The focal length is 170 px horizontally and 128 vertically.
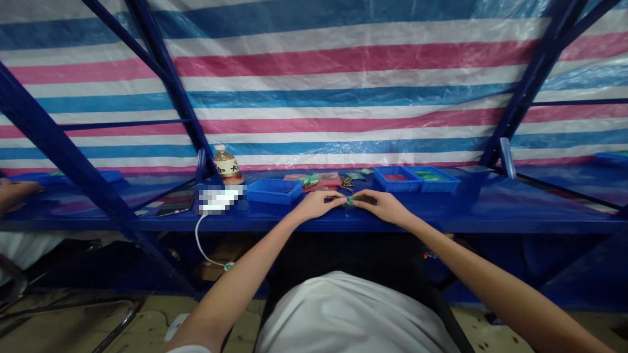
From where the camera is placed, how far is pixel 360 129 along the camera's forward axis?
2.318ft

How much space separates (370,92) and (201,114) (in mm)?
633

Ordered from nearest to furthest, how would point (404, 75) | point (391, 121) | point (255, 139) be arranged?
point (404, 75)
point (391, 121)
point (255, 139)

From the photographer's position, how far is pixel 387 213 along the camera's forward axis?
357mm

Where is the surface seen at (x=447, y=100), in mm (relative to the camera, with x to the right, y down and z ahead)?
(455, -342, 577)

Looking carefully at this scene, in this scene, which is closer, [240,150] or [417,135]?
[417,135]

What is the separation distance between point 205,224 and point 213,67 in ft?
2.543

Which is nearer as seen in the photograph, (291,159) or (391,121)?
(391,121)

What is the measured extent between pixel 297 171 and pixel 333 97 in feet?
1.346

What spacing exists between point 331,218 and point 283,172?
46.3 centimetres

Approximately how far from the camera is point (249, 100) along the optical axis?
0.647 metres

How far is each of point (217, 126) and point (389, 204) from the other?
71.5cm

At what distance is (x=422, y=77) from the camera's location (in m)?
0.534

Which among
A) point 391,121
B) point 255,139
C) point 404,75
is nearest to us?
point 404,75

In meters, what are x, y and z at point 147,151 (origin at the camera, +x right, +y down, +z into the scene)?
(-0.768, -0.150, 0.795)

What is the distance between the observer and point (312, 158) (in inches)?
29.94

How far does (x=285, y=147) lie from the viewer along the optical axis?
30.33 inches

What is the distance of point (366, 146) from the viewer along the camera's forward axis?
0.736m

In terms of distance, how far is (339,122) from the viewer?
2.276 feet

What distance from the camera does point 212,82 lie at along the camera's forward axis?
1.957 ft

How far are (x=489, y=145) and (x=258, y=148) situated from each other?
3.051 feet

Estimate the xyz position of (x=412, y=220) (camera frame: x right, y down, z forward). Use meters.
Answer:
(0.193, 0.114, 0.334)

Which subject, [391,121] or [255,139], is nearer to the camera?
[391,121]
